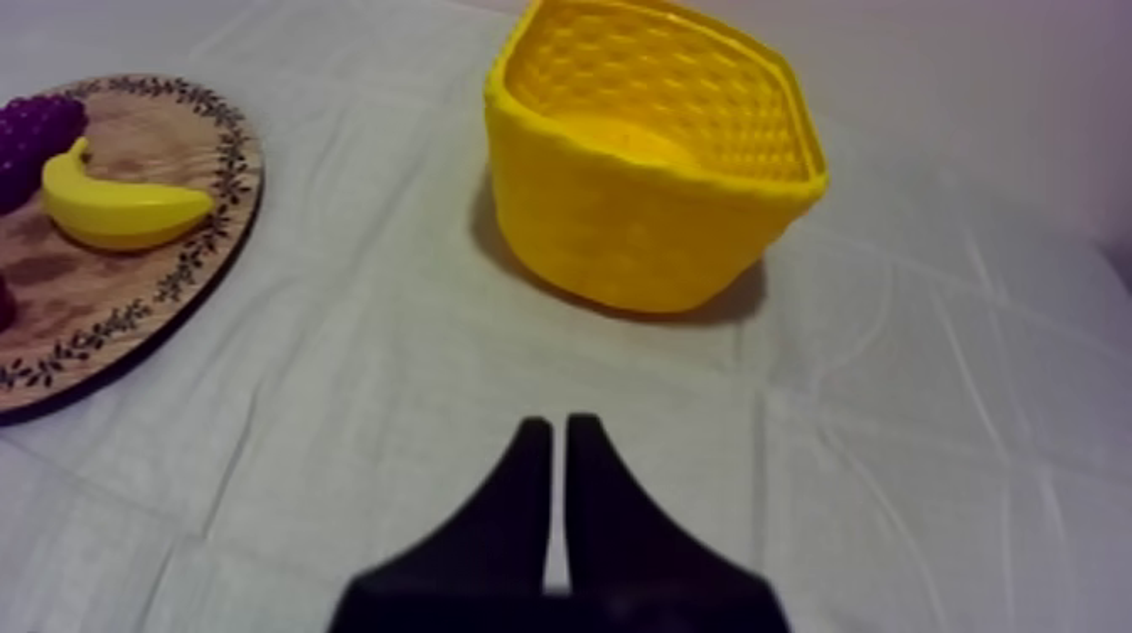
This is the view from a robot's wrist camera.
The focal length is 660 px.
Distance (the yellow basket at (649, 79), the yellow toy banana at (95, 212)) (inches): 15.0
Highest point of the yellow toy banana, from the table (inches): 1.4
